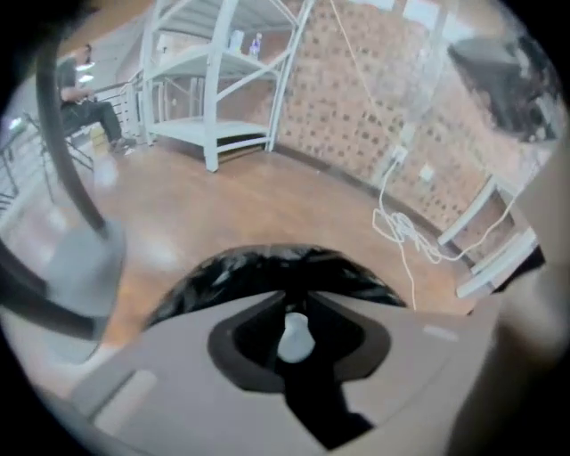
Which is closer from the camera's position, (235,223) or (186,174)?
(235,223)

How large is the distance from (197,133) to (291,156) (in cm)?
64.6

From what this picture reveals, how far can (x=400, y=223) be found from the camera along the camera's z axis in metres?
0.725

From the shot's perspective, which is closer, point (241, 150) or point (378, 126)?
point (378, 126)

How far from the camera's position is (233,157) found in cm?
76.6

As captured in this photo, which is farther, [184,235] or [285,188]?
[285,188]

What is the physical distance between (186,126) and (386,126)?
1217 millimetres

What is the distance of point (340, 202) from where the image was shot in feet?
2.253

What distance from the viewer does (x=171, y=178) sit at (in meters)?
0.487

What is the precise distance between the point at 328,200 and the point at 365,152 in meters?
0.458

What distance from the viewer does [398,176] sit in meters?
0.715

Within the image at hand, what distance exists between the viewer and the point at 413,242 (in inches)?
24.58

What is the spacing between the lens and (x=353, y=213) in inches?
25.35

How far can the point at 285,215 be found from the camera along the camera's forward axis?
0.506m

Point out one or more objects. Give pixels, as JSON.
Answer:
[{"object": "round trash bin", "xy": [240, 272]}]

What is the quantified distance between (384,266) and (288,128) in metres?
1.018

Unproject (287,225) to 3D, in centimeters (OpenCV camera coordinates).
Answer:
(-1.0, -0.3, 46.9)

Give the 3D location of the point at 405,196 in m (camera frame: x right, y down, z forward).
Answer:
(0.808, -0.213, 0.756)
